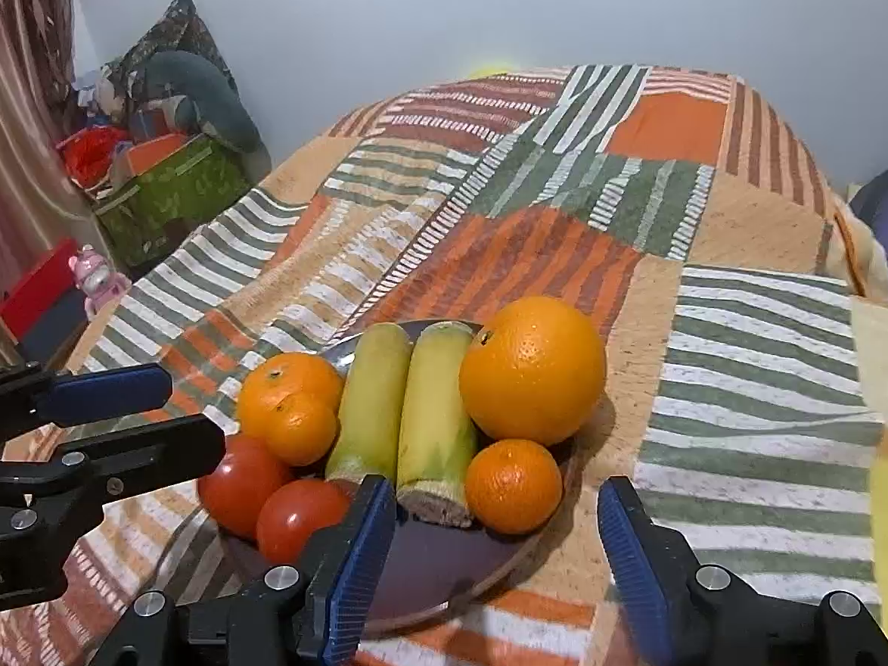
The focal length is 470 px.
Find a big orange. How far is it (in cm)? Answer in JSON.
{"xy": [534, 373], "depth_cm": 18.0}
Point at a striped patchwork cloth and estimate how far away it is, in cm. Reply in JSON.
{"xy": [781, 417], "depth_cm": 20.9}
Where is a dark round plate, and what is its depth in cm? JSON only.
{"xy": [437, 567], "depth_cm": 18.2}
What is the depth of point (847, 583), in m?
0.146
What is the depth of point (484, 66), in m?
1.107
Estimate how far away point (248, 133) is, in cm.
128.9
